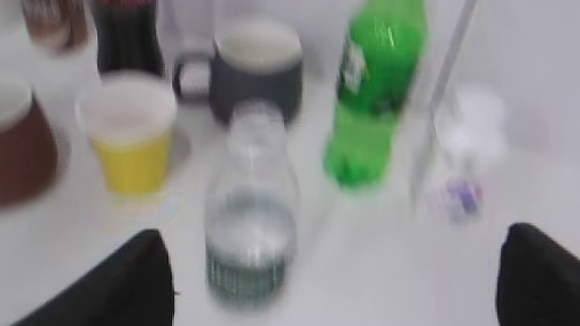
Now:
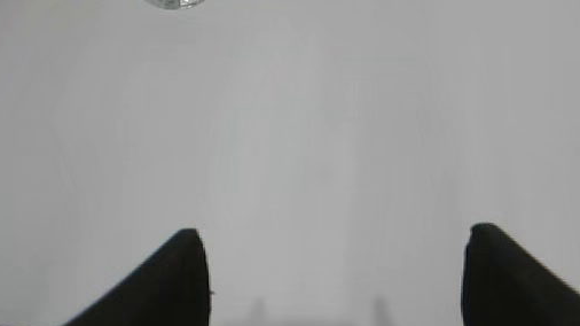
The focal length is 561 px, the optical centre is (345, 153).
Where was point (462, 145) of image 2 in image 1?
out of view
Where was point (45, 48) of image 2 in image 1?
out of view
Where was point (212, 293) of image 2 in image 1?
on the gripper
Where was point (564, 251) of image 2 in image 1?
out of view
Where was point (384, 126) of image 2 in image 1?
out of view
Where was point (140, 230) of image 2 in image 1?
out of view
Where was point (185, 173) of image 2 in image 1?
out of view
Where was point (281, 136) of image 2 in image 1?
out of view
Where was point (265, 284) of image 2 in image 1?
out of view
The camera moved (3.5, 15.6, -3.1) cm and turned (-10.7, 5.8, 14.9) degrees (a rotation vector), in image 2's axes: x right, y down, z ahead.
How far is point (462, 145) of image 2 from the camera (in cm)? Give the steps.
Match in image 1: out of view, so can't triangulate
Depth ≈ 34.7 cm
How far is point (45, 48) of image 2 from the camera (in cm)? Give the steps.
Match in image 1: out of view, so can't triangulate
Depth ≈ 38.2 cm
